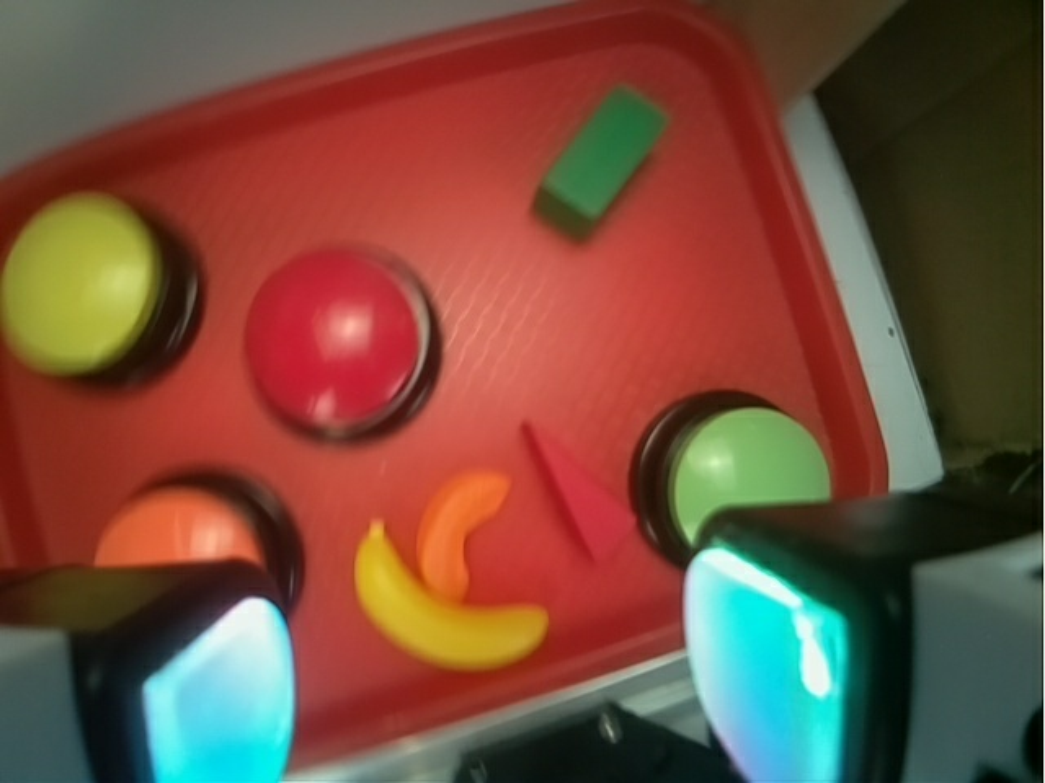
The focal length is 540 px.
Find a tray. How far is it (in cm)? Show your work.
Pixel: (415, 147)
Edge pixels: (306, 70), (505, 703)
Apparent size = sqrt((505 - 306)^2 + (703 - 70)^2) = 664 px
Physical size: about 30.3 cm
Depth = focal length * physical size / apparent size = 540 * 30.3 / 664 = 24.6 cm
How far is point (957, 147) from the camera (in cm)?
22.4
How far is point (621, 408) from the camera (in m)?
0.251
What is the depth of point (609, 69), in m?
0.264
